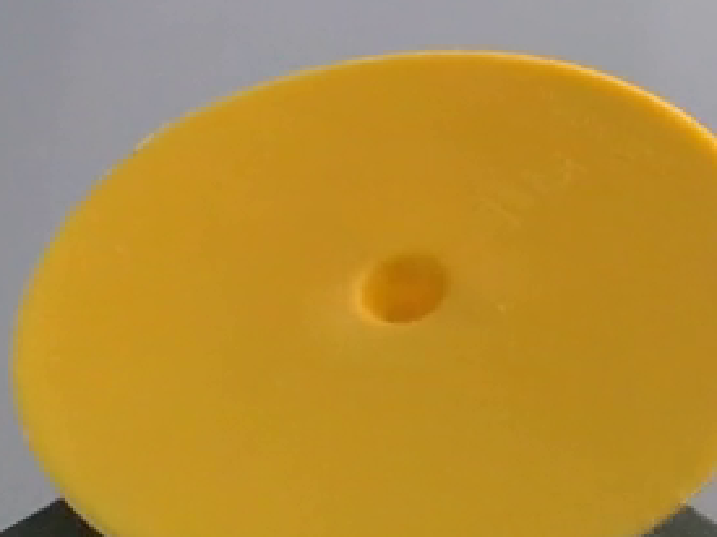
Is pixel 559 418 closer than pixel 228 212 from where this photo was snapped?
Yes

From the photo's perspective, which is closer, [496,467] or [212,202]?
[496,467]

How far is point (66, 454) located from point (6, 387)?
48.5cm

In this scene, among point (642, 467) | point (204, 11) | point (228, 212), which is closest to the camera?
point (642, 467)

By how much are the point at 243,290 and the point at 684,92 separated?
53.5 centimetres

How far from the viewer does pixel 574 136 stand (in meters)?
0.10

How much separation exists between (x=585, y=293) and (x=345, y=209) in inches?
1.04

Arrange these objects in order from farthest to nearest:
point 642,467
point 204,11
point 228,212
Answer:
point 204,11
point 228,212
point 642,467

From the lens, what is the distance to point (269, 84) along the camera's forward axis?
119 mm

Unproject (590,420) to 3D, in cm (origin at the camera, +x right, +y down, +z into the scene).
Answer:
(1.9, 1.3, 8.4)

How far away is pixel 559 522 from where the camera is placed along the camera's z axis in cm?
7.9

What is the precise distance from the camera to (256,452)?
88 mm

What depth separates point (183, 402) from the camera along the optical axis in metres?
0.09

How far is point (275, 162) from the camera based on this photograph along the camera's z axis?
0.11 meters

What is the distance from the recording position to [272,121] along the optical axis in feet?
0.37

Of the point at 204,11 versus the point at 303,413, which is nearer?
the point at 303,413

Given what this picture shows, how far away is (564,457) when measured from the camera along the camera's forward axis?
0.270 ft

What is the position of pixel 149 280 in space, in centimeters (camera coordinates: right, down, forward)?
(-2.1, 0.1, 10.3)

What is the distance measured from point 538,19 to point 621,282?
50.3 centimetres

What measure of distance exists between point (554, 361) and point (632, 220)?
0.02 m

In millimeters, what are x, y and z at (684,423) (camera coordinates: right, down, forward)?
(27, 13, 82)

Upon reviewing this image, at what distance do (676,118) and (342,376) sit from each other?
0.04 m

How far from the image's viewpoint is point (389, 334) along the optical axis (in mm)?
94
